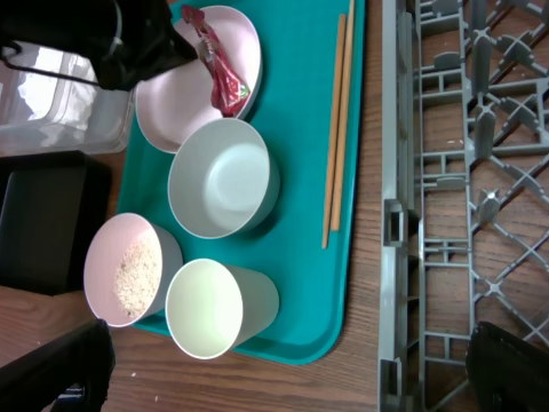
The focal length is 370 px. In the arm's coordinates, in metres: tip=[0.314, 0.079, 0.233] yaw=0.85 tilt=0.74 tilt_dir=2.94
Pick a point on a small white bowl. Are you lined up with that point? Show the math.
Small white bowl: at (224, 172)
Going straight down, the gripper lands at: (387, 306)
Gap right in the picture ≈ -0.189 m
Gap up in the picture ≈ 0.130 m
Picture right, in the arm's axes = (cos(yaw), sin(yaw)) = (cos(0.85), sin(0.85)) = (0.660, 0.751)
Picture up, in the arm's axes = (-sin(yaw), cos(yaw)) = (-0.751, 0.660)
Move = gap right × picture right + gap up × picture up = -0.189 × (0.660, 0.751) + 0.130 × (-0.751, 0.660) = (-0.222, -0.056) m
New position = tip + move = (0.314, 0.079) + (-0.222, -0.056) = (0.092, 0.023) m
Distance to move = √((-0.222)² + (-0.056)²) = 0.229 m
Lined up (within 0.02 m)? 0.229 ≥ 0.02, so no
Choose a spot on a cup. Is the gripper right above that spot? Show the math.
Cup: at (221, 308)
Going straight down, the gripper lands at: (387, 306)
Gap right in the picture ≈ -0.143 m
Gap up in the picture ≈ -0.010 m
Picture right, in the arm's axes = (cos(yaw), sin(yaw)) = (cos(0.85), sin(0.85)) = (0.660, 0.751)
Picture up, in the arm's axes = (-sin(yaw), cos(yaw)) = (-0.751, 0.660)
Move = gap right × picture right + gap up × picture up = -0.143 × (0.660, 0.751) + (-0.010) × (-0.751, 0.660) = (-0.087, -0.114) m
New position = tip + move = (0.314, 0.079) + (-0.087, -0.114) = (0.227, -0.035) m
Distance to move = √((-0.087)² + (-0.114)²) = 0.143 m
Lined up (within 0.02 m)? 0.143 ≥ 0.02, so no
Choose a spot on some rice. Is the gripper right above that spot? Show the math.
Rice: at (137, 270)
Going straight down, the gripper lands at: (387, 306)
Gap right in the picture ≈ -0.305 m
Gap up in the picture ≈ 0.023 m
Picture right, in the arm's axes = (cos(yaw), sin(yaw)) = (cos(0.85), sin(0.85)) = (0.660, 0.751)
Picture up, in the arm's axes = (-sin(yaw), cos(yaw)) = (-0.751, 0.660)
Move = gap right × picture right + gap up × picture up = -0.305 × (0.660, 0.751) + 0.023 × (-0.751, 0.660) = (-0.219, -0.214) m
New position = tip + move = (0.314, 0.079) + (-0.219, -0.214) = (0.095, -0.135) m
Distance to move = √((-0.219)² + (-0.214)²) = 0.306 m
Lined up (within 0.02 m)? 0.306 ≥ 0.02, so no
